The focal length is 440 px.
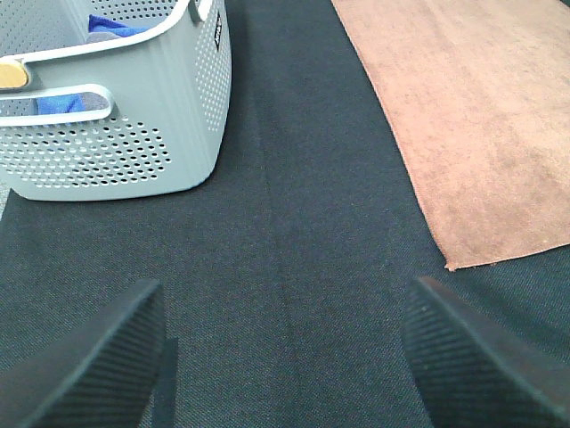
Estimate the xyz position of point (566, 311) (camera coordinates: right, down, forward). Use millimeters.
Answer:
(232, 96, 363)

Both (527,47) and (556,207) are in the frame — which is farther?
(527,47)

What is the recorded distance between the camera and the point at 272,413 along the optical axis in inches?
12.87

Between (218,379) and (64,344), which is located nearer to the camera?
(64,344)

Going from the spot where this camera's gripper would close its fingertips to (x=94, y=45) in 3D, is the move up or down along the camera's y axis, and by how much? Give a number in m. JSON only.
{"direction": "up", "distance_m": 0.141}

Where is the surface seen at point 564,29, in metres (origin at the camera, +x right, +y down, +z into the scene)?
(0.388, -0.227, 0.612)

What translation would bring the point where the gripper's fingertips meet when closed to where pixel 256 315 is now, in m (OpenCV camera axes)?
(-0.023, 0.071, 0.256)

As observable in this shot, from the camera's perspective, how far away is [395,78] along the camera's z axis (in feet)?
1.877

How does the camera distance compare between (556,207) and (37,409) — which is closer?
(37,409)

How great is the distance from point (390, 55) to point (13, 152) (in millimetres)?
466

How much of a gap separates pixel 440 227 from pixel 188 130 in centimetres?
25.7

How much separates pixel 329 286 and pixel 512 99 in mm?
334

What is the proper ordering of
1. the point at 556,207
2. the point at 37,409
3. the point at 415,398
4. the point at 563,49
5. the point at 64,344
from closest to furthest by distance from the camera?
the point at 37,409, the point at 64,344, the point at 415,398, the point at 556,207, the point at 563,49

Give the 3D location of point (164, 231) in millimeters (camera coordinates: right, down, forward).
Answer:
(-119, 37, 441)

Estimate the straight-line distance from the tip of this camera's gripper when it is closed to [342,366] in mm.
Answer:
251

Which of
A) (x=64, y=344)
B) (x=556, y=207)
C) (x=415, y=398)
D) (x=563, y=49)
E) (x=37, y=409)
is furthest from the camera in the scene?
(x=563, y=49)

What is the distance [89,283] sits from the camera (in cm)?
41.0

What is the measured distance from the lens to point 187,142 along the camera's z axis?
0.420 meters

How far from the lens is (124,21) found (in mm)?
667

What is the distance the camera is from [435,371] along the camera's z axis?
101mm

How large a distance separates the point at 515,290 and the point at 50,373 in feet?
1.277

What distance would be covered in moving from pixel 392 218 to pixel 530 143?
0.614 feet

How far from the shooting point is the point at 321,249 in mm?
415

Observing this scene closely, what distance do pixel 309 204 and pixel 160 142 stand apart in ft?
0.518

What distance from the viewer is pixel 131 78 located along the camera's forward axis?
13.73 inches

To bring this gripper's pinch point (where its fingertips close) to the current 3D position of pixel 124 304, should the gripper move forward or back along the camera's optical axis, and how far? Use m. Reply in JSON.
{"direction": "back", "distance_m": 0.021}

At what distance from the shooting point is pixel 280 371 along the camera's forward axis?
34.6 cm
